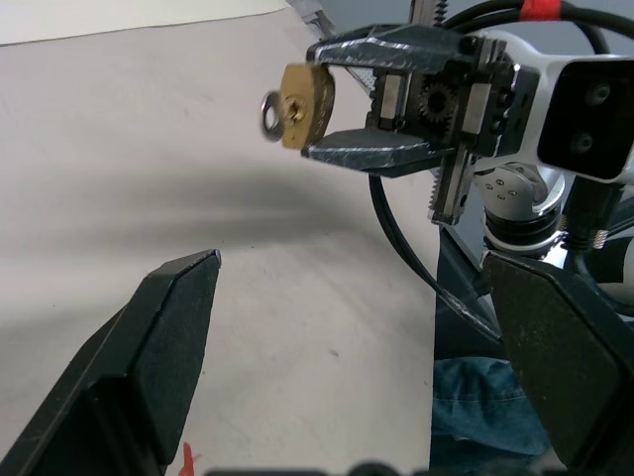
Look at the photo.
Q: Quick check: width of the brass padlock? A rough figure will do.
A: 1 inch.
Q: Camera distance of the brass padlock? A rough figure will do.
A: 5 inches.
